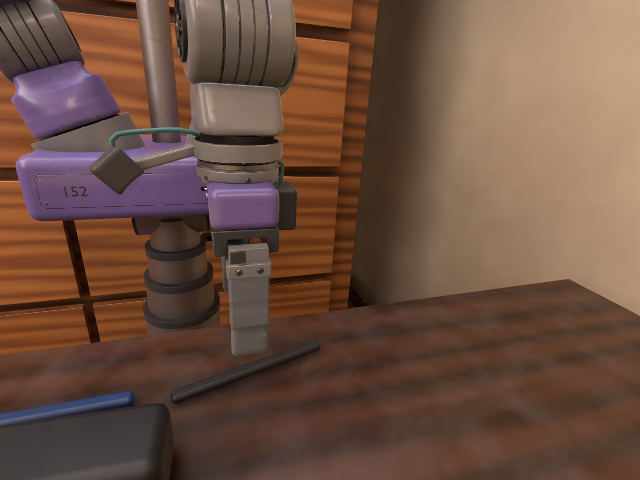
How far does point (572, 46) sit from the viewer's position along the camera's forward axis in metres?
0.775

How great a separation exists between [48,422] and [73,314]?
34.40 inches

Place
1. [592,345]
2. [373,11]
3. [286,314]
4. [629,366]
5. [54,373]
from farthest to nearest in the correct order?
[286,314] → [373,11] → [592,345] → [629,366] → [54,373]

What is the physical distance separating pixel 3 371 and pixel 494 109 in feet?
3.732

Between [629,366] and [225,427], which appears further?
[629,366]

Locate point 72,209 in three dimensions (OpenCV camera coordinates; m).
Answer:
(-0.373, -0.046, 0.534)

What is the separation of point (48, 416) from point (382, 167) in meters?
1.506

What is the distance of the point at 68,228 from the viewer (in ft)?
2.971

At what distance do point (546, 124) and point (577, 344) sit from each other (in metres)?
0.614

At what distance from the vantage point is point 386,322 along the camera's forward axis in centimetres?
46.0

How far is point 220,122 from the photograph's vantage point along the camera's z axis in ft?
0.801

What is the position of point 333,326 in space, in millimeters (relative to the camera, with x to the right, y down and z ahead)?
(17, 109, 446)

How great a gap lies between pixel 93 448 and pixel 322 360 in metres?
0.218

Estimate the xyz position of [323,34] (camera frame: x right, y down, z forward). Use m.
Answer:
(0.009, -0.530, 0.915)

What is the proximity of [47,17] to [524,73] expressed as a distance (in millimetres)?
987

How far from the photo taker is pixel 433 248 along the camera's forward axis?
130.1cm

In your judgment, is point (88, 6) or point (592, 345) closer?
point (592, 345)

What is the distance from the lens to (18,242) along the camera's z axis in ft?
2.822

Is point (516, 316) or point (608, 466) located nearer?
point (608, 466)

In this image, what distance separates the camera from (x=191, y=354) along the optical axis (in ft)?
1.263

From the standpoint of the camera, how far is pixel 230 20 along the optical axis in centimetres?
21.7

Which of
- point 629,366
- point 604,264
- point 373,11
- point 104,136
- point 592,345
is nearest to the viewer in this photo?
point 629,366

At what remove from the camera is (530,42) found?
87.1cm
